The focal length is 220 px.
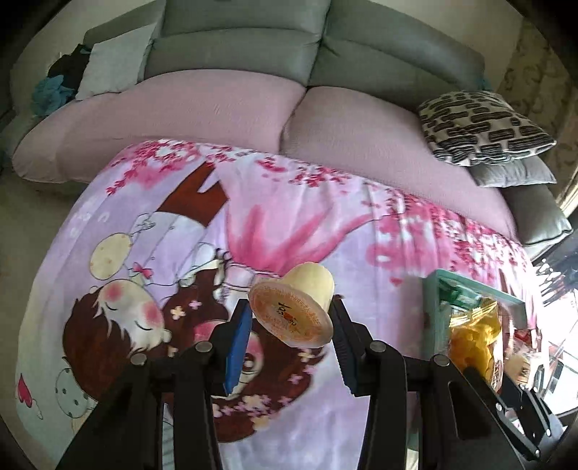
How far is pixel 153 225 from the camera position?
9.19 inches

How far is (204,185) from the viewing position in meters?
0.28

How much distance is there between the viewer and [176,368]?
0.07 metres

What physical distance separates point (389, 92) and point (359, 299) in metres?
0.82

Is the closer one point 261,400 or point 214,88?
point 261,400

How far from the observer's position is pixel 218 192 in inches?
10.92

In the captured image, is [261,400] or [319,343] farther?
[261,400]

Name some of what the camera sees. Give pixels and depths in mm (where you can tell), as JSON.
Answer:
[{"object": "cartoon-print blanket", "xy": [144, 253], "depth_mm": 214}, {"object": "teal tray", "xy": [469, 285]}, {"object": "jelly cup", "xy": [293, 308], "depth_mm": 103}, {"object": "sofa", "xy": [231, 108], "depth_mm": 452}]

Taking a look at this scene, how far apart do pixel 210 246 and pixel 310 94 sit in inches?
26.77

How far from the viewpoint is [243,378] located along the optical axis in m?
0.18

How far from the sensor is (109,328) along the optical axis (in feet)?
0.55

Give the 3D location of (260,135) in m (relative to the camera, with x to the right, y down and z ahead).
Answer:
(-0.058, -0.237, 0.419)

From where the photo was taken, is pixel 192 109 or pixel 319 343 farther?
pixel 192 109

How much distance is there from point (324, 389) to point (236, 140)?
42.8cm

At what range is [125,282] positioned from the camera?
7.62 inches

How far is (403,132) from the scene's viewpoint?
18.56 inches

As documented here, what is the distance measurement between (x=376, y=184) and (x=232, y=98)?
437 mm

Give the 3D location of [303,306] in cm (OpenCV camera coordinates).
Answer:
(0.7, 2.6, 10.0)
